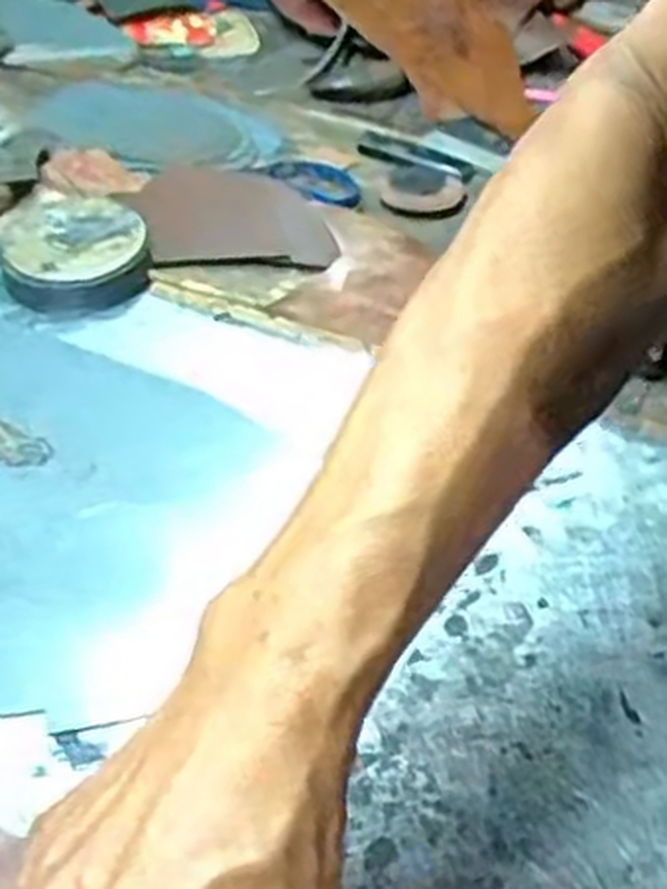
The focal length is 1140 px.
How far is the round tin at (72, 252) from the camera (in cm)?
60.9
